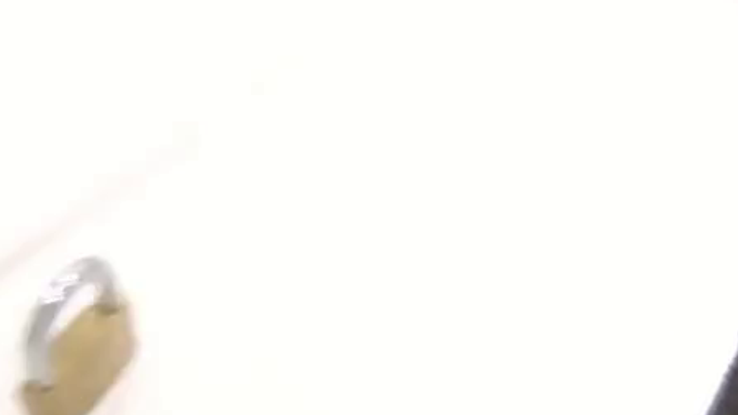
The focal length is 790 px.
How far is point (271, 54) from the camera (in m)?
0.36
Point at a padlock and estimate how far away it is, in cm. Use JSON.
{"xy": [79, 348], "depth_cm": 22.8}
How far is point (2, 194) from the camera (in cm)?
29.0
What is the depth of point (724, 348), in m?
0.31
